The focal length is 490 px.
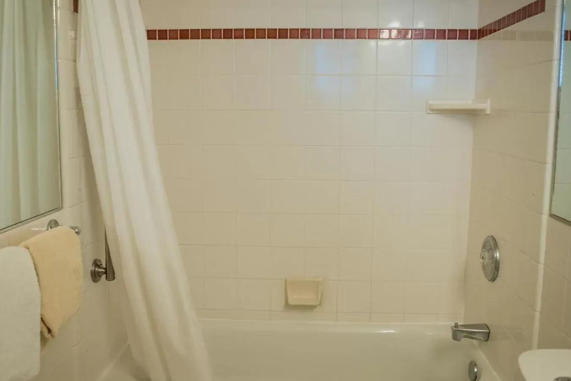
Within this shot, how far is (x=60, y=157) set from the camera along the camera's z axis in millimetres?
1630

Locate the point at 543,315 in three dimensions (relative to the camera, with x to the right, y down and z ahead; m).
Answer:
(0.83, 0.40, 1.58)

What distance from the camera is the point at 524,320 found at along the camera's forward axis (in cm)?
168

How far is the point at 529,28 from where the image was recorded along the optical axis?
5.39ft

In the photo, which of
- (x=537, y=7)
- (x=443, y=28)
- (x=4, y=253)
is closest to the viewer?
(x=4, y=253)

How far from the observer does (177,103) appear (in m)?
2.26

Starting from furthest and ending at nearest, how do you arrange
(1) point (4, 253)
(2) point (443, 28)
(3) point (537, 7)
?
1. (2) point (443, 28)
2. (3) point (537, 7)
3. (1) point (4, 253)

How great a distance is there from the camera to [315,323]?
7.72 feet

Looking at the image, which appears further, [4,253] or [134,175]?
[134,175]

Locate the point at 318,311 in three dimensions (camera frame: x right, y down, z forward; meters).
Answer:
(0.16, 0.58, 2.38)

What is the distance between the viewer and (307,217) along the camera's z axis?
231 cm

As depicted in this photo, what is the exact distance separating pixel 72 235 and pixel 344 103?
1.31 meters

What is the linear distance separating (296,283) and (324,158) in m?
0.61

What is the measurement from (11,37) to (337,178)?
1405mm

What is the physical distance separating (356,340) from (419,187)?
0.77 metres

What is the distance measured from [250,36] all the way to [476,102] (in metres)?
1.03

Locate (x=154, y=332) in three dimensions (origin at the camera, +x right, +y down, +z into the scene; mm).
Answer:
(-479, 520, 1806)

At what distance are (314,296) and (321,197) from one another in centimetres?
47

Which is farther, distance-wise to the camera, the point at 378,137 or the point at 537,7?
the point at 378,137

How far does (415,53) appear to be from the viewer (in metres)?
2.18

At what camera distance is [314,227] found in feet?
7.60

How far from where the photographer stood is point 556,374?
1.16m

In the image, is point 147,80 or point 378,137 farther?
point 378,137
